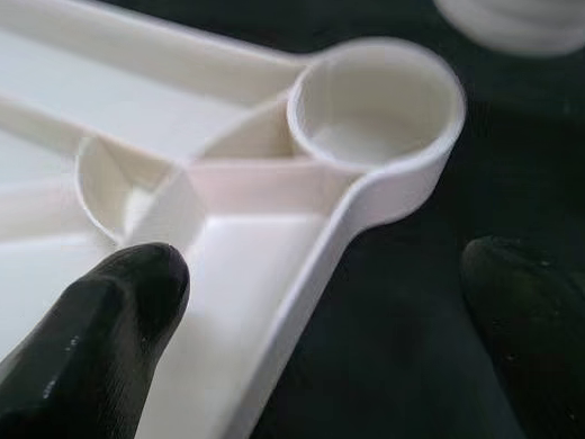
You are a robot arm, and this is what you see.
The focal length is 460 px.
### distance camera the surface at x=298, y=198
Somewhere near 5.4 inches.

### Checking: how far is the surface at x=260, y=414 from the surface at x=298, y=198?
2.5 inches

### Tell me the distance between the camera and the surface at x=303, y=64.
6.0 inches, roughly.

